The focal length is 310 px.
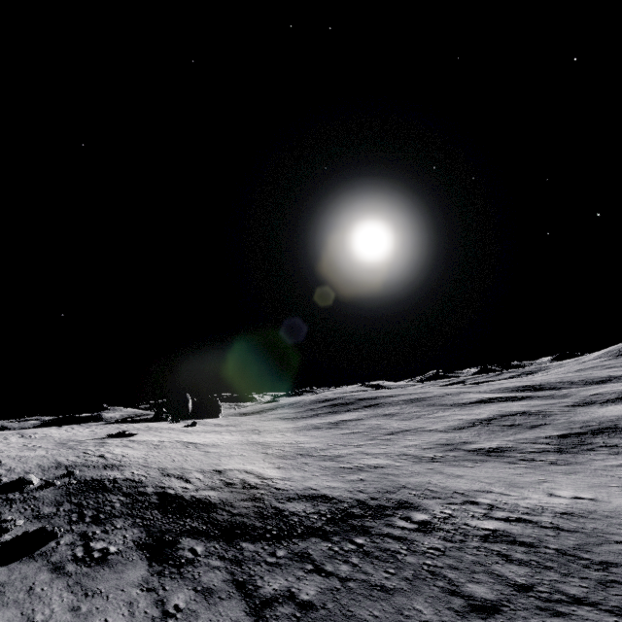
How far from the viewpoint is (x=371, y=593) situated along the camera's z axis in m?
12.5

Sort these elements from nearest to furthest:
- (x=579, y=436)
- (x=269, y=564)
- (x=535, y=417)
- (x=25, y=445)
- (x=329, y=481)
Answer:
(x=269, y=564), (x=329, y=481), (x=579, y=436), (x=25, y=445), (x=535, y=417)

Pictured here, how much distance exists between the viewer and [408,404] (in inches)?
2997

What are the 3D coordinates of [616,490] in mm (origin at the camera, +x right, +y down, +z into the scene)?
(18059, 10594, 18375)

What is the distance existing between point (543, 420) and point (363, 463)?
1030 inches

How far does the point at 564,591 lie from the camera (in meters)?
11.3

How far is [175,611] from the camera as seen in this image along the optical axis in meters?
12.4

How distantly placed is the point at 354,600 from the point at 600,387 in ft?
230

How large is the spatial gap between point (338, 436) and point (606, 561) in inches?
1413

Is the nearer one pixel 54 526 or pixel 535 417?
pixel 54 526

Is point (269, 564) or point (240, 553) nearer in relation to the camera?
point (269, 564)

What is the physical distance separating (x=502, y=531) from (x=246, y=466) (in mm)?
21887

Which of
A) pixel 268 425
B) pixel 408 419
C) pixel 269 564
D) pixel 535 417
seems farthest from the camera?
pixel 268 425

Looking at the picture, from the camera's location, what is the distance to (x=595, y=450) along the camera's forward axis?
26500 millimetres

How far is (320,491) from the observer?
2339 cm

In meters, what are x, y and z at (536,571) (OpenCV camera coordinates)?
(9.05, 10.46, 12.46)

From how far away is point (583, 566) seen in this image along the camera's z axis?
1240 cm

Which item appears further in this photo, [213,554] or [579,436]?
[579,436]

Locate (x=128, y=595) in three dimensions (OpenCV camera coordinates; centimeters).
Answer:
(-784, 1223, 1338)

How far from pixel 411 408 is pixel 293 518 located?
56.0 meters

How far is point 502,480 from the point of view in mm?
22094

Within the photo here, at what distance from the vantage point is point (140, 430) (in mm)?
55188

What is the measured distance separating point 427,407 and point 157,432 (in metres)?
53.1
